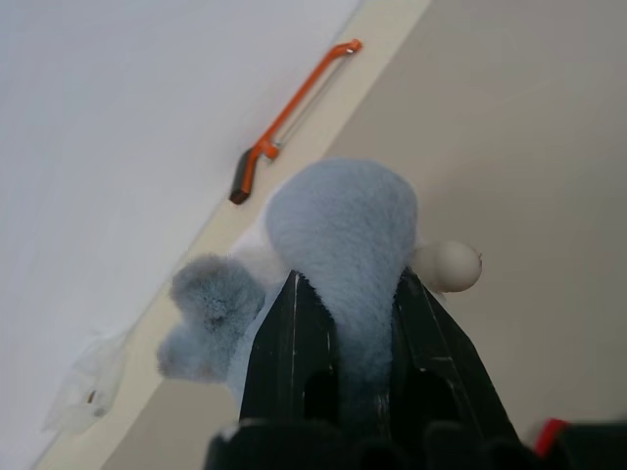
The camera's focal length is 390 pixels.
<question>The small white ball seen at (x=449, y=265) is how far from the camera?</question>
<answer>91 mm or so.</answer>
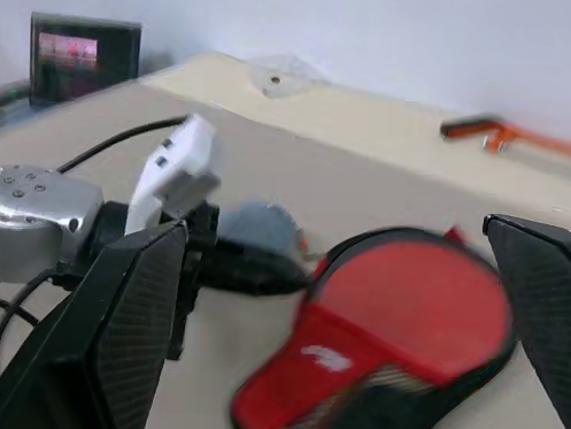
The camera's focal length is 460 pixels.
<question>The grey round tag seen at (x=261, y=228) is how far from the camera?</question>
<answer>409 mm or so.</answer>
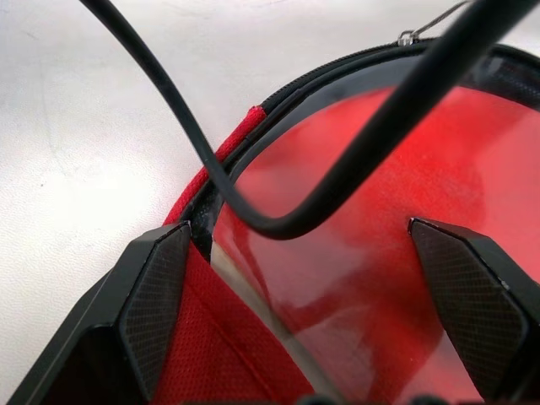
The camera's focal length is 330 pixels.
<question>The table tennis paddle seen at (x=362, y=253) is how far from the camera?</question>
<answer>100 mm or so.</answer>
